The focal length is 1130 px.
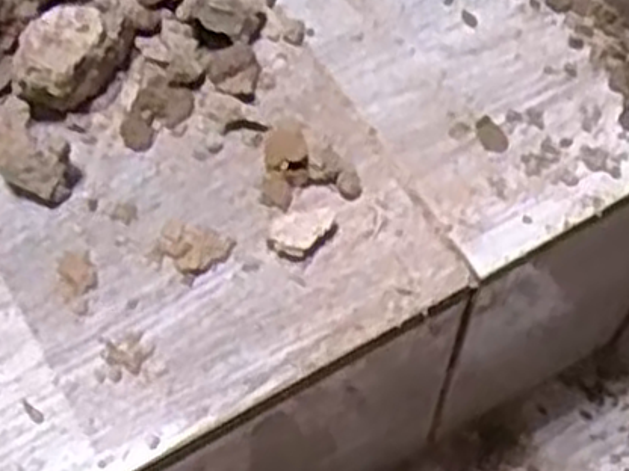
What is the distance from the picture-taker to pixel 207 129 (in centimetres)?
36.6

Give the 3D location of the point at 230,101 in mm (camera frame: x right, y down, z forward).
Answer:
(-27, -43, 368)

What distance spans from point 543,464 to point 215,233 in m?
0.230

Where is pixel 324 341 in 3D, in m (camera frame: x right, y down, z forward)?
(0.003, 0.032, 0.334)

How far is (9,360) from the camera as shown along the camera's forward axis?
33.3 centimetres

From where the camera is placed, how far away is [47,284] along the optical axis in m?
0.344

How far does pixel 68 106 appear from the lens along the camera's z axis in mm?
367

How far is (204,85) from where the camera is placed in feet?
1.219

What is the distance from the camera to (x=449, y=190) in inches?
14.02

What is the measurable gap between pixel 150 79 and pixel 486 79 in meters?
0.110

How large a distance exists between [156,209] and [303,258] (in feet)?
0.163

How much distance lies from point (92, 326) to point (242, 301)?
4.6 centimetres

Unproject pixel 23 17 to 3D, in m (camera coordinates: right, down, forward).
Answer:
(-0.094, -0.070, 0.365)

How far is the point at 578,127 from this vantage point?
366 millimetres

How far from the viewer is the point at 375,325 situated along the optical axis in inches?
13.25

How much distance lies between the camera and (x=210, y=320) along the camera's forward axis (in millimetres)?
338

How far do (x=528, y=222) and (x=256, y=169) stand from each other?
8.6 centimetres

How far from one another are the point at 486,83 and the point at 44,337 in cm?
16.3
